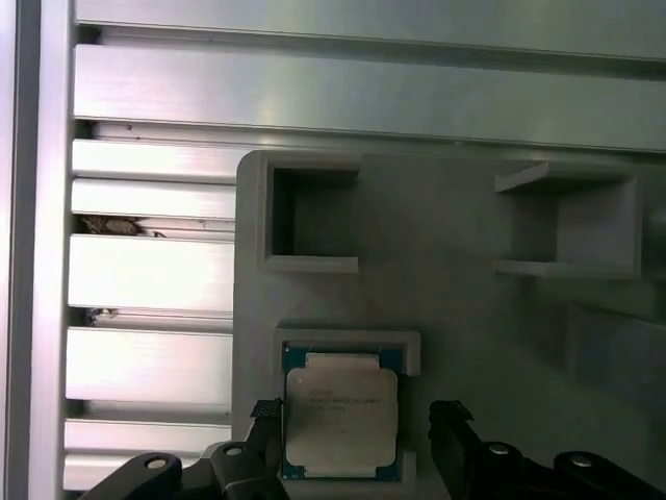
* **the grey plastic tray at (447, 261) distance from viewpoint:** 6.8 in
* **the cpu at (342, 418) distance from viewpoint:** 6.2 in
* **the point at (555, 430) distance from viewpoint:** 6.9 in
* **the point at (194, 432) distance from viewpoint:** 7.0 in
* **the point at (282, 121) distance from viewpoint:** 6.9 in
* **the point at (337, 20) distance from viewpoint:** 6.8 in
